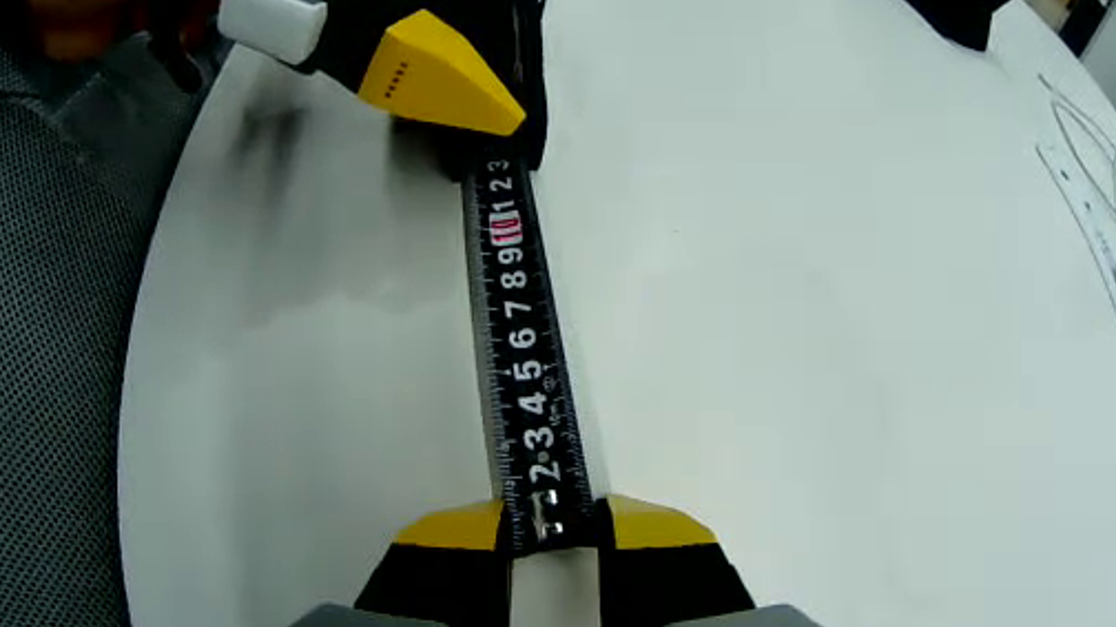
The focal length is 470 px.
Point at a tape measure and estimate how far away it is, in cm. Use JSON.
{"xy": [530, 413], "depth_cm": 12.4}
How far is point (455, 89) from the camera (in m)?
0.127
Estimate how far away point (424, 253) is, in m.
0.166
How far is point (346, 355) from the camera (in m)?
0.148
